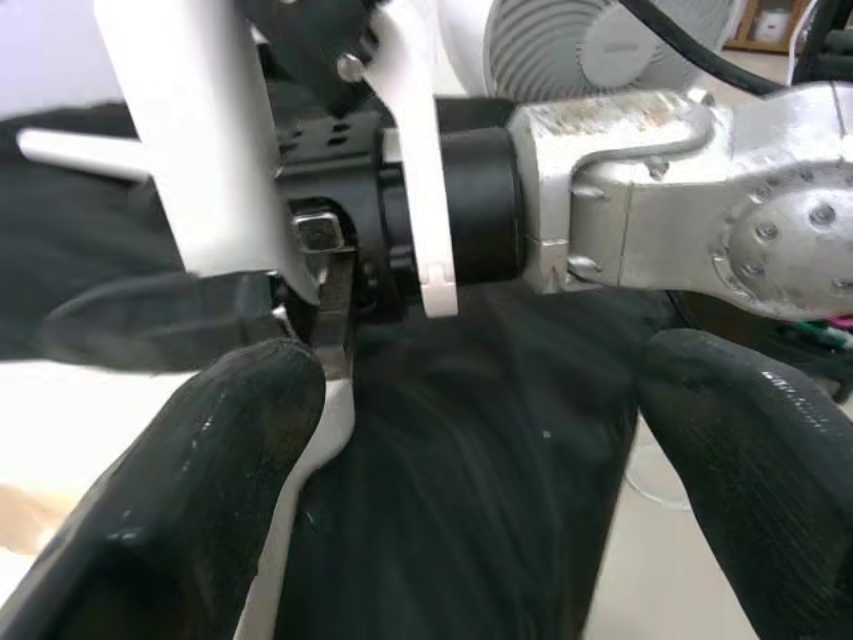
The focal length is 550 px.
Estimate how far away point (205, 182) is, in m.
0.14
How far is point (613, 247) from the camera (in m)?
0.15
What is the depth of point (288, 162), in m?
0.14
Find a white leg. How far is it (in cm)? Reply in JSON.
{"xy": [181, 54], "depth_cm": 12.8}
